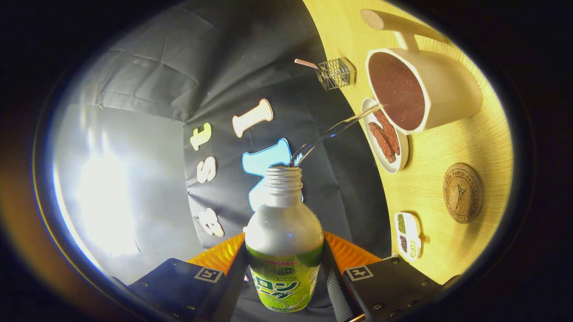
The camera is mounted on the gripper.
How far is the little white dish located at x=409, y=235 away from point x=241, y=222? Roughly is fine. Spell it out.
Eighty centimetres
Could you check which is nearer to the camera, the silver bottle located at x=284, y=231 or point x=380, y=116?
The silver bottle located at x=284, y=231
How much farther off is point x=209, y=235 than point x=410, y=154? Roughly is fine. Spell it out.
Sixty-eight centimetres
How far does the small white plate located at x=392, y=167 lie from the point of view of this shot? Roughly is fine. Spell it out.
Thirty-one centimetres
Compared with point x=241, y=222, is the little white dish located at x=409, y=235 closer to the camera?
Yes
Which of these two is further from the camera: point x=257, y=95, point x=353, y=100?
Point x=257, y=95
